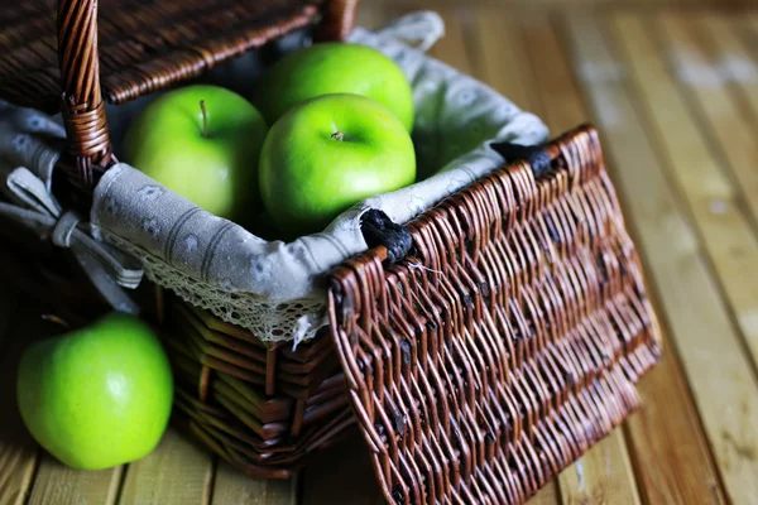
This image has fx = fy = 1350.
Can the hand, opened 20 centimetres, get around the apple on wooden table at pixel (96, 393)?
yes
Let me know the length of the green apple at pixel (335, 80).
It's about 7.6 centimetres long.
